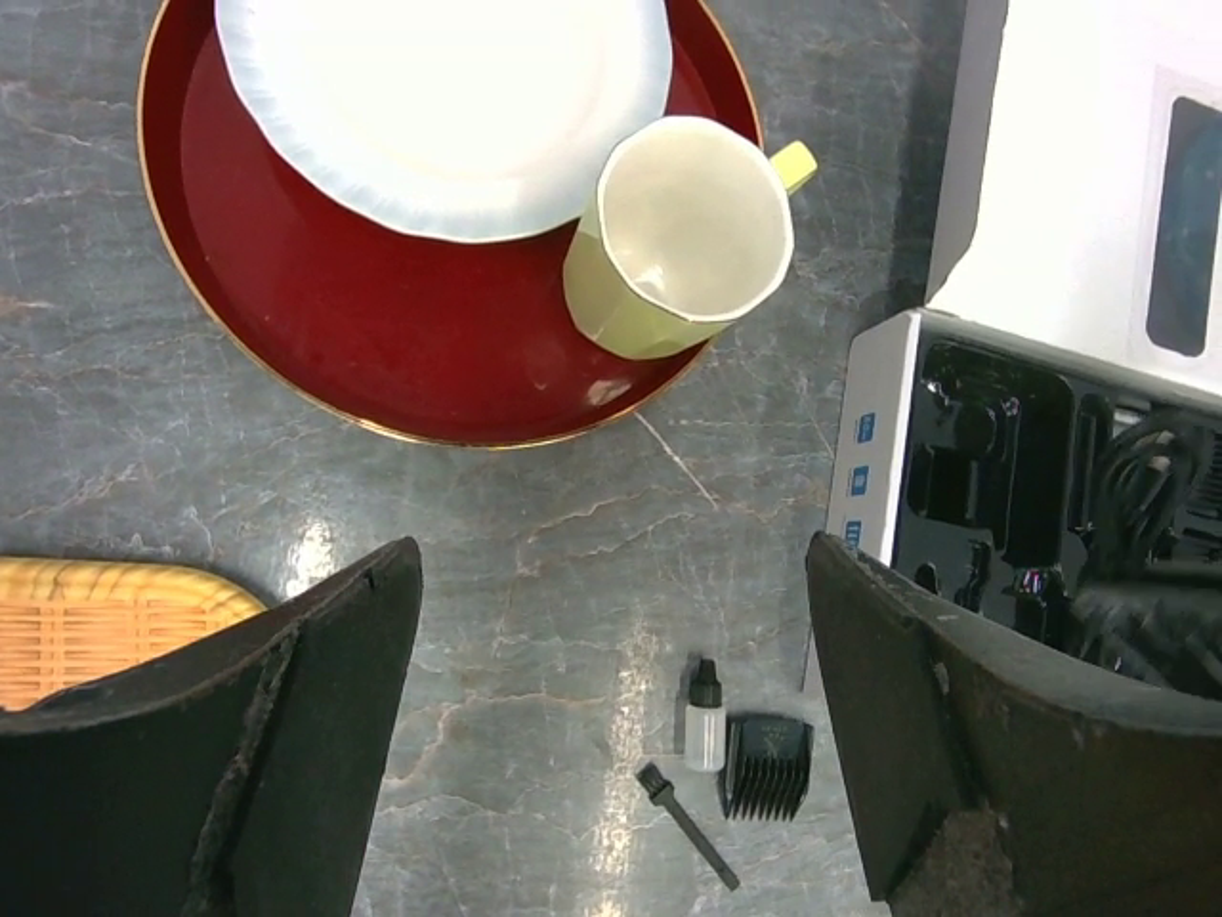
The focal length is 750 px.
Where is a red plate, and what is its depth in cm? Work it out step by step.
Position in the image: (434, 342)
Edge pixels: (139, 125), (611, 418)
Size in the image = √((611 − 139)² + (418 − 125)²) = 556 px
Real size ≈ 25.0 cm
Depth = focal length × real size ÷ size in the image = 750 × 25.0 ÷ 556 = 33.7 cm
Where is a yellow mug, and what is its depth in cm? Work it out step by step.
Position in the image: (697, 209)
Edge pixels: (583, 215), (786, 270)
Size in the image = √((786 − 583)² + (270 − 215)²) = 210 px
Real size ≈ 8.3 cm
Depth = focal length × real size ÷ size in the image = 750 × 8.3 ÷ 210 = 29.6 cm
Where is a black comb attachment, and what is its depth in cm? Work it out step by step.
Position in the image: (766, 778)
Edge pixels: (760, 819), (771, 716)
Size in the image = √((771 − 760)² + (819 − 716)²) = 104 px
Real size ≈ 5.5 cm
Depth = focal length × real size ÷ size in the image = 750 × 5.5 ÷ 104 = 39.7 cm
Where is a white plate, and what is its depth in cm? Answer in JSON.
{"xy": [451, 119], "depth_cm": 36.4}
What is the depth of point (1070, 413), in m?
0.41
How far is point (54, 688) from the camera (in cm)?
31.3
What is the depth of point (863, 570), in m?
0.12
